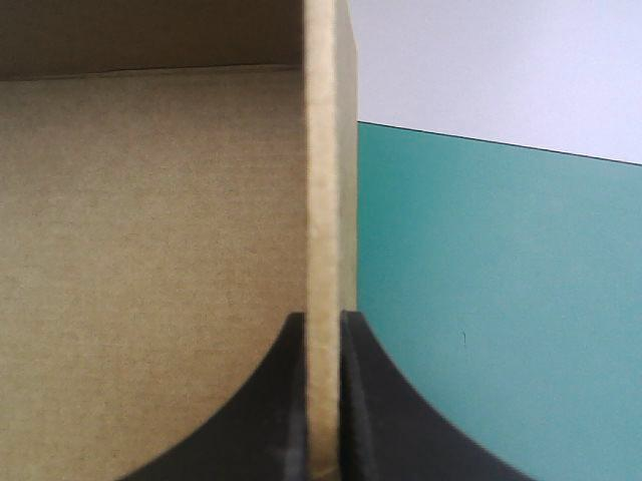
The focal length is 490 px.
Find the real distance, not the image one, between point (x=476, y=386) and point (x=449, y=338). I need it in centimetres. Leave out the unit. 4.6
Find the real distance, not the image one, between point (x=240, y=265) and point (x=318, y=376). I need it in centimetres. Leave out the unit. 9.5
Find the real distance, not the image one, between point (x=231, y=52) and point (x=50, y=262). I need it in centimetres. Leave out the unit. 9.8
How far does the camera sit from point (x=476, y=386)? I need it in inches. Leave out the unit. 16.5
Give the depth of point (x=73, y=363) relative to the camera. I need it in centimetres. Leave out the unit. 17.8
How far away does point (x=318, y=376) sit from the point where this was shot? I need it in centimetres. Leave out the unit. 8.4
